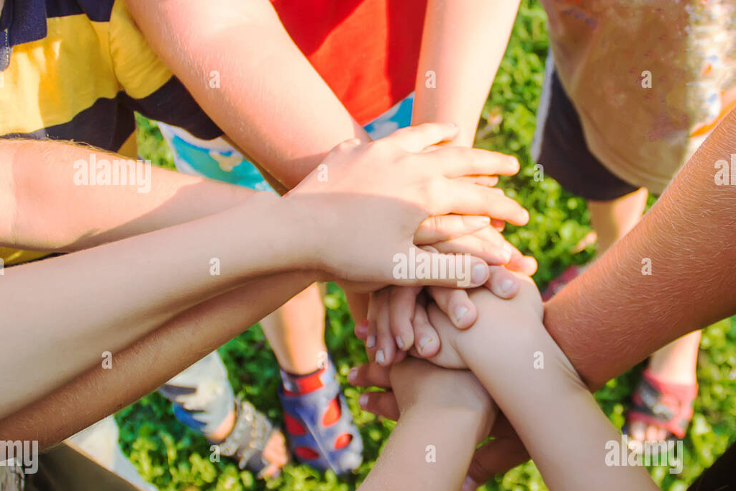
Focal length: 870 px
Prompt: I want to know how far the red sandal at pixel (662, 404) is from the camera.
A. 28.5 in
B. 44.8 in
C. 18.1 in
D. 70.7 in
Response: B

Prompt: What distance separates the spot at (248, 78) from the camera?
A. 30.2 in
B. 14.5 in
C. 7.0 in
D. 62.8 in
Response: A

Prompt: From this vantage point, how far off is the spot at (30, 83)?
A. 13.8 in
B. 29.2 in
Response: B

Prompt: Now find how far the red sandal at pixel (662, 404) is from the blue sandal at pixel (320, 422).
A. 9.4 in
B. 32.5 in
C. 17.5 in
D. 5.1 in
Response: C

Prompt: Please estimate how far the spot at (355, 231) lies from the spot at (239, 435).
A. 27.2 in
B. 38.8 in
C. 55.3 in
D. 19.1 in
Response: D

